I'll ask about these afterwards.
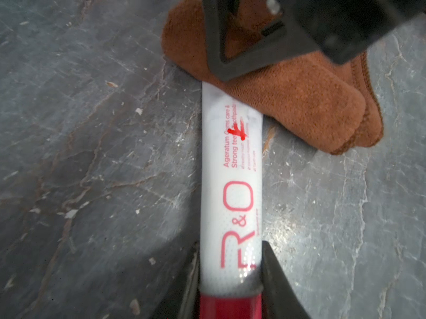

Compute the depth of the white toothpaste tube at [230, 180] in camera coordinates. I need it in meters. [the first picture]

0.091 m

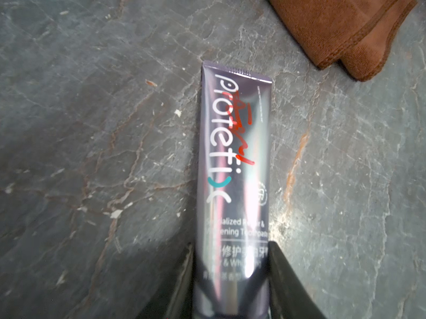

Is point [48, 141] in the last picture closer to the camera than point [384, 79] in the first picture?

Yes

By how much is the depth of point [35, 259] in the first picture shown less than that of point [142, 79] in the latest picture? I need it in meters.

0.027 m

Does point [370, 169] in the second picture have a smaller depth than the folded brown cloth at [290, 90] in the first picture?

No

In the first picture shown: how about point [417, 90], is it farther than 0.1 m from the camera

Yes

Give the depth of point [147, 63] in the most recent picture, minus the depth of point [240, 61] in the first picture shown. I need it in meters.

0.025 m

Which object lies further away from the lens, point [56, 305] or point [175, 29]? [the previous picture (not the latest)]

Point [175, 29]

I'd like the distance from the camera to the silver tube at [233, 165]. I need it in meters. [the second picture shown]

0.093 m

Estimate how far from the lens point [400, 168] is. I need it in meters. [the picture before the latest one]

0.140 m

